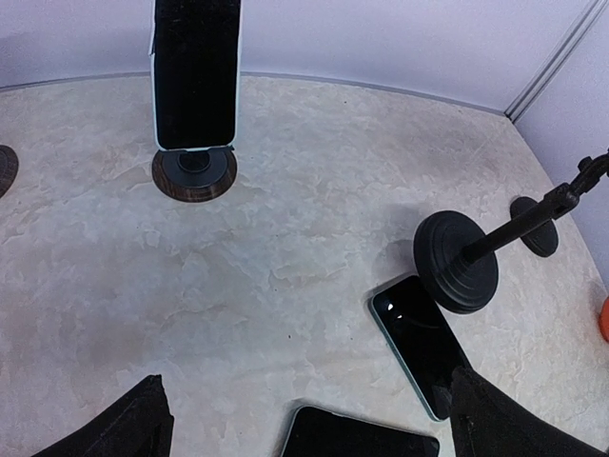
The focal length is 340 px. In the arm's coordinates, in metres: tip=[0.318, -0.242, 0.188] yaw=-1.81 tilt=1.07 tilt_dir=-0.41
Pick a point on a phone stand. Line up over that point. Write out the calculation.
Phone stand: at (188, 176)
Where the gripper would land: (243, 414)
Offset right in the picture ~ -0.075 m
Offset up in the picture ~ 0.219 m
Picture right, in the arm's axes = (cos(yaw), sin(yaw)) = (cos(-1.81), sin(-1.81)) = (-0.237, -0.972)
Picture up, in the arm's axes = (-sin(yaw), cos(yaw)) = (0.972, -0.237)
Move = offset right * picture right + offset up * picture up = -0.075 * (-0.237, -0.972) + 0.219 * (0.972, -0.237) = (0.231, 0.021) m
Goal = tip + move = (0.318, -0.242) + (0.231, 0.021) = (0.549, -0.221) m
Distance to move = sqrt(0.231**2 + 0.021**2) = 0.232 m
Already lined up (within 0.02 m)? 0.232 >= 0.02, so no
